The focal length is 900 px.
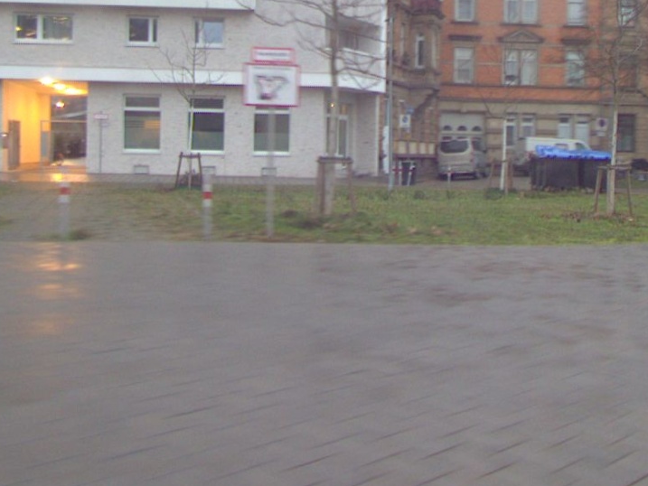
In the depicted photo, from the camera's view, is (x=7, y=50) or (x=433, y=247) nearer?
(x=433, y=247)

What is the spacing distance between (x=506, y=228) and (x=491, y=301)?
7.77m

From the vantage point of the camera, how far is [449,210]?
63.8ft

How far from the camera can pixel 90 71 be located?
36433 mm

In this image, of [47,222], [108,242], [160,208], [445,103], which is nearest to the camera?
[108,242]

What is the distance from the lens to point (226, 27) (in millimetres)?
37040

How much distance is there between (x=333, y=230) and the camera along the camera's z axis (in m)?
13.9

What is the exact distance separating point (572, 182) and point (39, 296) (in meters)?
25.9

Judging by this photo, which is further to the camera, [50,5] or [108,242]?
[50,5]

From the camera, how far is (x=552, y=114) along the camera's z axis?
2155 inches

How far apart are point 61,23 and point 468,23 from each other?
26248 millimetres

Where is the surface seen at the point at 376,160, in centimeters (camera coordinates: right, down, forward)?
(240, -371, 4149)

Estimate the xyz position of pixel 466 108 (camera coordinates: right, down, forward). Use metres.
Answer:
(8.62, -7.84, 54.07)

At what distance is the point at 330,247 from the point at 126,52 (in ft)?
90.7

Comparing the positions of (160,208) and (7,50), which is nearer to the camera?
(160,208)

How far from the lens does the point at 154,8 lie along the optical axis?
3659 centimetres

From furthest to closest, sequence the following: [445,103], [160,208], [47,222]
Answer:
1. [445,103]
2. [160,208]
3. [47,222]

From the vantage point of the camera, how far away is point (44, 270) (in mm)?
9035

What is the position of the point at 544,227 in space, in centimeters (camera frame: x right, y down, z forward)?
(396, -30, 1634)

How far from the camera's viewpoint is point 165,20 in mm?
36666

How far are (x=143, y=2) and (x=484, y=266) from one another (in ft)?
94.7

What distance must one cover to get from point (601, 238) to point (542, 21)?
42.9 metres

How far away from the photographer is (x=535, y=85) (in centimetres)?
5446
